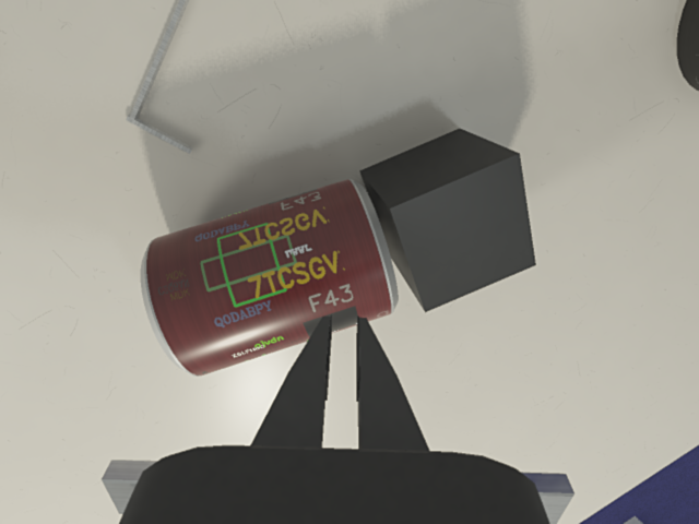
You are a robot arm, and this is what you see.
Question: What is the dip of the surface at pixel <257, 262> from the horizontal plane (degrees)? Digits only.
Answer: 42

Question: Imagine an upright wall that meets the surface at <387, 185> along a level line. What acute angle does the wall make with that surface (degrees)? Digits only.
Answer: 0

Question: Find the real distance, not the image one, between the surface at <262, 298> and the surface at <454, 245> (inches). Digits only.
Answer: 3.7

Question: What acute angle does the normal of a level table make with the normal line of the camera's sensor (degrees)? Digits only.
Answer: 30

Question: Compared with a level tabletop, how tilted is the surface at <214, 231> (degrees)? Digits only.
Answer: 79

